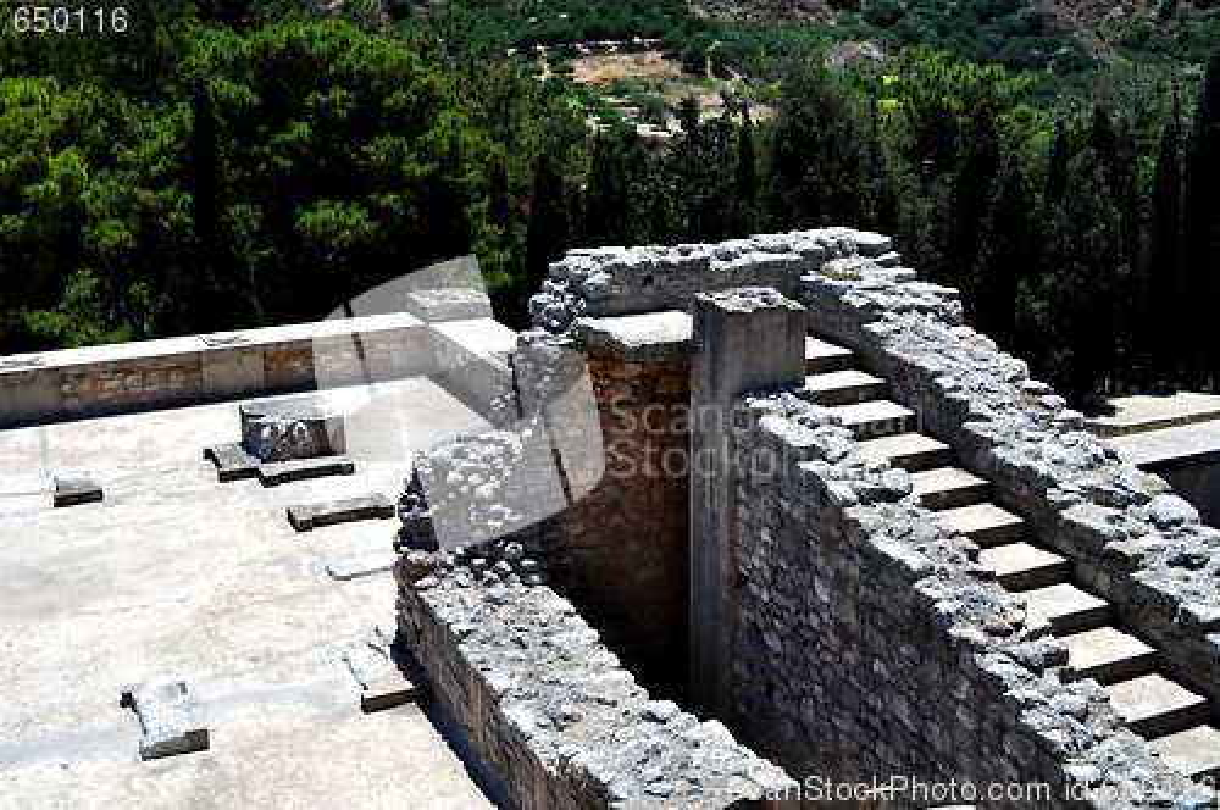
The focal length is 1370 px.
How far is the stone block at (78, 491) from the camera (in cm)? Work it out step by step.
Edges: (53, 493), (102, 488)
Physical size ~ 40.0 cm
Size in pixels = sqrt((102 - 53)**2 + (493 - 488)**2) = 49 px
Depth = focal length * physical size / size in pixels = 1370 * 40.0 / 49 = 1118.4 cm
